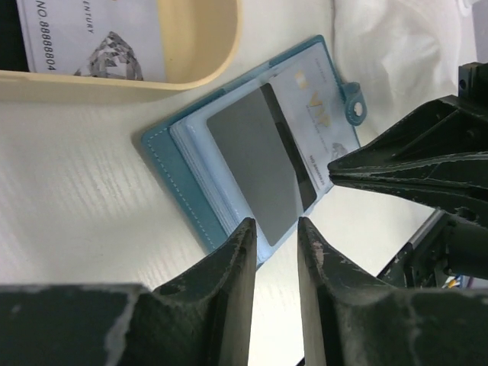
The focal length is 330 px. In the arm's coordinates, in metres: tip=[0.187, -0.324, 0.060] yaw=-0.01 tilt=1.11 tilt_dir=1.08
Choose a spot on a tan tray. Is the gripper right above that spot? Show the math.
Tan tray: pixel (200, 22)
Where the gripper would land: (223, 220)
Gap right in the image ≈ -0.022 m
Gap up in the image ≈ 0.098 m
Image right, in the arm's axes = (cos(yaw), sin(yaw)) = (cos(-0.01), sin(-0.01)) = (1.000, -0.010)
Image up, in the arm's axes = (-sin(yaw), cos(yaw)) = (0.010, 1.000)
Move = gap right × image right + gap up × image up = -0.022 × (1.000, -0.010) + 0.098 × (0.010, 1.000) = (-0.021, 0.098) m
Goal = tip + move = (0.187, -0.324) + (-0.021, 0.098) = (0.166, -0.226) m
Length of the move = √((-0.021)² + 0.098²) = 0.100 m
Lined up (within 0.02 m)? 0.100 ≥ 0.02, so no
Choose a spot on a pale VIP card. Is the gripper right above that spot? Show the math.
Pale VIP card: pixel (92, 38)
Where the gripper would land: (223, 220)
Gap right in the image ≈ -0.067 m
Gap up in the image ≈ 0.077 m
Image right, in the arm's axes = (cos(yaw), sin(yaw)) = (cos(-0.01), sin(-0.01)) = (1.000, -0.010)
Image up, in the arm's axes = (-sin(yaw), cos(yaw)) = (0.010, 1.000)
Move = gap right × image right + gap up × image up = -0.067 × (1.000, -0.010) + 0.077 × (0.010, 1.000) = (-0.066, 0.078) m
Goal = tip + move = (0.187, -0.324) + (-0.066, 0.078) = (0.121, -0.246) m
Length of the move = √((-0.066)² + 0.078²) = 0.102 m
Lined up (within 0.02 m)? 0.102 ≥ 0.02, so no
